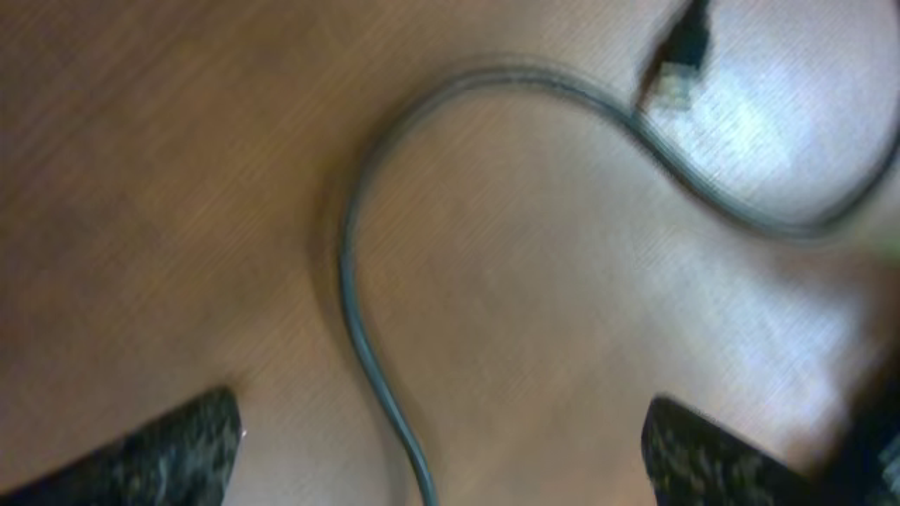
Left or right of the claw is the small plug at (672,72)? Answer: Right
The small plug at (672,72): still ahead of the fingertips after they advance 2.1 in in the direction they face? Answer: Yep
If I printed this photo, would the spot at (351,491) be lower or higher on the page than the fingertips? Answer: Lower
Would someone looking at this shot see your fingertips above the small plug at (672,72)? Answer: Nope
